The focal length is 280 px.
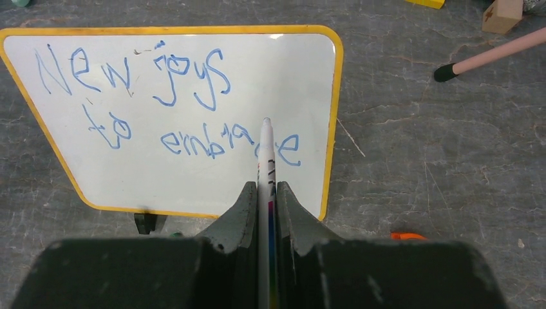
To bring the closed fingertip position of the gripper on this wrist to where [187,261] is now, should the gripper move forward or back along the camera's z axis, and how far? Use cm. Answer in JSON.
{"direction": "back", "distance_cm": 11.7}

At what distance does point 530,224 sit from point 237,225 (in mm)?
396

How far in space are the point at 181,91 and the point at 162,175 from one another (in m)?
0.11

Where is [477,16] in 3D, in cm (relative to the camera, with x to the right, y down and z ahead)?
(29.0, -19.6, 38.8)

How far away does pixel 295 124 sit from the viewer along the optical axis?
9.87 inches

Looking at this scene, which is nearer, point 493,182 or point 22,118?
point 493,182

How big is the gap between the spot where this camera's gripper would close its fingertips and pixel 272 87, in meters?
0.11

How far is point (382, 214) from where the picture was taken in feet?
1.11

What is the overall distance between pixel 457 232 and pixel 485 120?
14.9 centimetres

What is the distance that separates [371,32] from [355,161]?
191 millimetres

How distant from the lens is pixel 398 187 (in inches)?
13.53

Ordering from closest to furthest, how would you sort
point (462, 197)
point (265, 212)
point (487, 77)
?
point (265, 212) → point (462, 197) → point (487, 77)

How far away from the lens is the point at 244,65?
0.23 metres

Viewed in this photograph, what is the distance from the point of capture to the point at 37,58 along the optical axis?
0.24 metres

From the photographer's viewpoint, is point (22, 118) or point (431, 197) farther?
point (22, 118)

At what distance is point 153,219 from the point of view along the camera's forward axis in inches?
13.78

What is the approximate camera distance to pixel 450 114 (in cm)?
35.9

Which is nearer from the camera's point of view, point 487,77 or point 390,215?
point 390,215

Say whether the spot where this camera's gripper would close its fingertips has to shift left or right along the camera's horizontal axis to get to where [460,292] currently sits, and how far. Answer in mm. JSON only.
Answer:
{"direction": "right", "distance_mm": 22}

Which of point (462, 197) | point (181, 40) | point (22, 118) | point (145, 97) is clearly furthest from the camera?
point (22, 118)

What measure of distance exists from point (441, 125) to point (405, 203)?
0.12 metres

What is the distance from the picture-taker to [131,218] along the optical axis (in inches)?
14.25

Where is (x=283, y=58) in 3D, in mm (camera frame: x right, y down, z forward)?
(9, -77, 219)

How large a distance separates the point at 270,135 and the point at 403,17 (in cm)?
35.0

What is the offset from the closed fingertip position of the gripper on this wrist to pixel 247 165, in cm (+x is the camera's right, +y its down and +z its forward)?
(-2.3, -0.7, 13.4)

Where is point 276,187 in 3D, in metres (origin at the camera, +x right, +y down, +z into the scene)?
(0.002, 0.015, 0.135)

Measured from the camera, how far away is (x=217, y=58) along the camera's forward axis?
225mm
